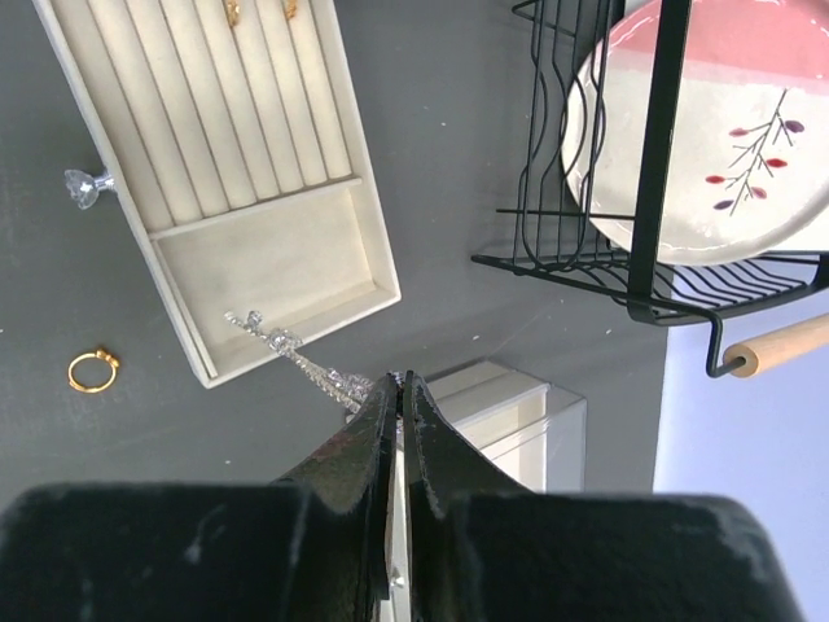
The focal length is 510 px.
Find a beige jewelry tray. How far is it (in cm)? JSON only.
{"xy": [226, 128], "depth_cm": 26.4}
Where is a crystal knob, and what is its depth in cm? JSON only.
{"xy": [84, 187], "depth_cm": 23.5}
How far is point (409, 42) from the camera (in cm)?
33.0
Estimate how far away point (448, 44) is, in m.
0.347
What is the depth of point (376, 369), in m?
0.372
